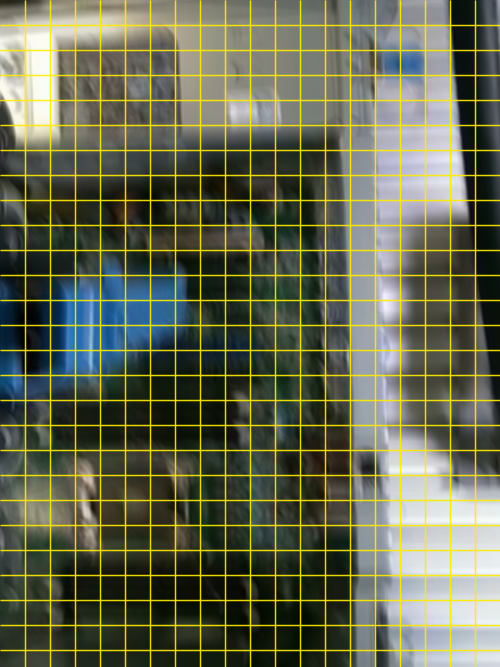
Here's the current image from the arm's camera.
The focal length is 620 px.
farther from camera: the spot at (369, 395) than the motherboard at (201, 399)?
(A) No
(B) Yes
A

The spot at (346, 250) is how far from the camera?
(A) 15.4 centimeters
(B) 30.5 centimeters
B

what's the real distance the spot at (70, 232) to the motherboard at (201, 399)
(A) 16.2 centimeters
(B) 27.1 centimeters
A

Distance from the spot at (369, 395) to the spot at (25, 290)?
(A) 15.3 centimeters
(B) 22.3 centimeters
B

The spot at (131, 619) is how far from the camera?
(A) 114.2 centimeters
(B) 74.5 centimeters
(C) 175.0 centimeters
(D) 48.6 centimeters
D

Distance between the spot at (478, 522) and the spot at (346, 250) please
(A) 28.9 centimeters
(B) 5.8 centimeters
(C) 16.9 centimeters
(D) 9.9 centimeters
A

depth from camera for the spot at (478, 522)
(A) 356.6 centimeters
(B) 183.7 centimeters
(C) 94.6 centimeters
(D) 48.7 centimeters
D

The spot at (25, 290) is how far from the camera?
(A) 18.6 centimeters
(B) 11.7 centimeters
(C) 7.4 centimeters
B

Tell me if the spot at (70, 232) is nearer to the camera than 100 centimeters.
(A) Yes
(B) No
A

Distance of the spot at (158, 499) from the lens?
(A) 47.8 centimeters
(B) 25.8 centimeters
A

